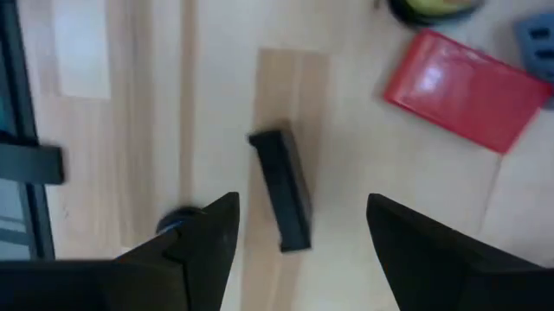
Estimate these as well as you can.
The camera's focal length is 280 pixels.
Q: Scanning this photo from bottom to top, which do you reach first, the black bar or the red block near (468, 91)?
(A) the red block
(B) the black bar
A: B
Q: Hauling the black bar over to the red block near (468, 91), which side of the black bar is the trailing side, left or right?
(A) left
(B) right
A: A
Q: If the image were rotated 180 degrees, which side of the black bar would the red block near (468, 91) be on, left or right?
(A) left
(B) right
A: A
